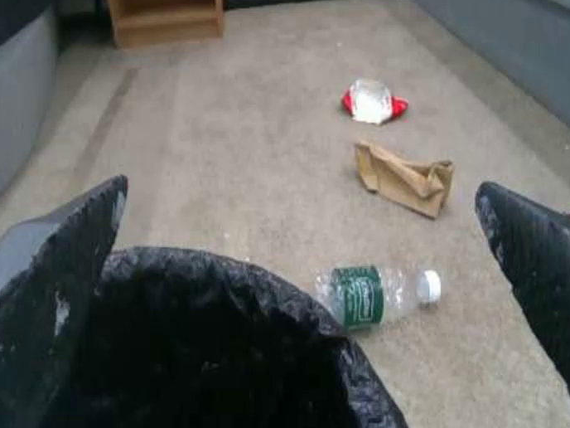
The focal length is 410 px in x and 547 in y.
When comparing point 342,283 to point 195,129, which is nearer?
point 342,283

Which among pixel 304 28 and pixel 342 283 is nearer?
pixel 342 283

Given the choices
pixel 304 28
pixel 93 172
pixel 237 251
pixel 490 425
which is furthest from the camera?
pixel 304 28

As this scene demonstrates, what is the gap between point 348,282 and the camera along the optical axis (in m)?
0.520

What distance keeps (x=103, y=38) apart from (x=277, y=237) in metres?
1.193

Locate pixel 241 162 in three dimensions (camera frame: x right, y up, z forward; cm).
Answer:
(-9.4, 8.3, 85.2)

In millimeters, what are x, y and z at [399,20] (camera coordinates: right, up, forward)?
(426, 542, 1482)

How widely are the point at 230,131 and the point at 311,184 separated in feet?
0.871

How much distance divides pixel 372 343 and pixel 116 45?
1.287 meters

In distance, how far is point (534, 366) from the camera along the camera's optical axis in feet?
1.646

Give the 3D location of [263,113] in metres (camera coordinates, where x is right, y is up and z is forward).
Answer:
(-0.055, 0.192, 1.009)

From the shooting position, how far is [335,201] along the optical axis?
2.436 ft

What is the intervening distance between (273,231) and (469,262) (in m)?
0.311

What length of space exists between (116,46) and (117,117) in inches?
20.32

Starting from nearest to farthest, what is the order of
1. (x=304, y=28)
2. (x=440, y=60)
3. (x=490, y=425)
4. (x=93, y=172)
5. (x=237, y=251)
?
(x=490, y=425) < (x=237, y=251) < (x=93, y=172) < (x=440, y=60) < (x=304, y=28)

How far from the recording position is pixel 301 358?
0.670 ft

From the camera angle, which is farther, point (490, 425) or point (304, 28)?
point (304, 28)

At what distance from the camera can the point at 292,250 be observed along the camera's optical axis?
0.660 metres

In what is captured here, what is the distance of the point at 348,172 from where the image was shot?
0.805m

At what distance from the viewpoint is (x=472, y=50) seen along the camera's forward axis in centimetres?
122.2

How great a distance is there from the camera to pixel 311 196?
2.488ft

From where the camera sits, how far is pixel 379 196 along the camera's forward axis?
29.49 inches

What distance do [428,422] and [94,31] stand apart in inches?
63.98
